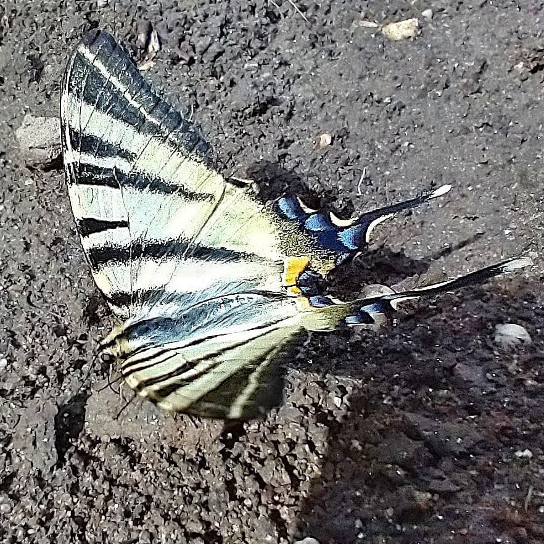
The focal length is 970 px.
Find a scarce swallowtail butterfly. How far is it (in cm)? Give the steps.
Position in the image: (201, 248)
Edges: (64, 74), (286, 345)
Size in pixels = √((286 - 64)² + (345 - 74)²) = 350 px
True size ≈ 4.7 cm
Distance = focal length · true size / size in pixels = 970 · 4.7 / 350 = 13.0 cm
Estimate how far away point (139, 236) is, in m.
0.132
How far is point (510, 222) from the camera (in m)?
0.143
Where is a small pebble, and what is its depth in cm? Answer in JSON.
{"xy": [511, 335], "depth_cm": 13.3}
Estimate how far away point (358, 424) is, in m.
0.126
